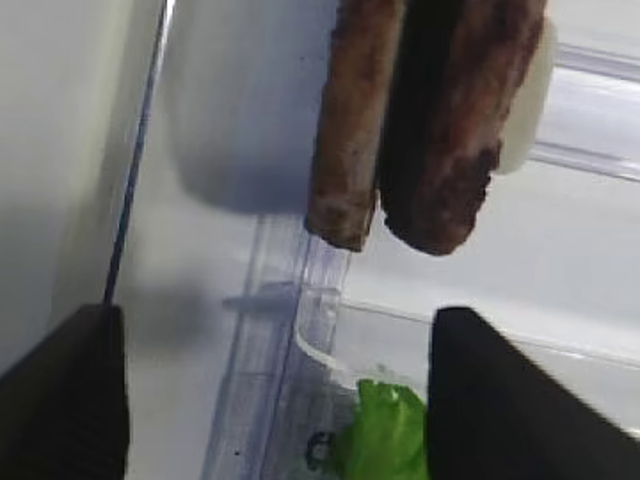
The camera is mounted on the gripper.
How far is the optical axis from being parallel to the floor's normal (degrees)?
Around 9 degrees
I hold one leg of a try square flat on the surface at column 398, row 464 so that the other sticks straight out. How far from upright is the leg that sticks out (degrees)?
Around 66 degrees
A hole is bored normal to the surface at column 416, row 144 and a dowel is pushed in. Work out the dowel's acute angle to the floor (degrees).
Around 30 degrees
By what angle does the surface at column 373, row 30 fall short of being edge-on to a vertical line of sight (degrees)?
Around 67 degrees
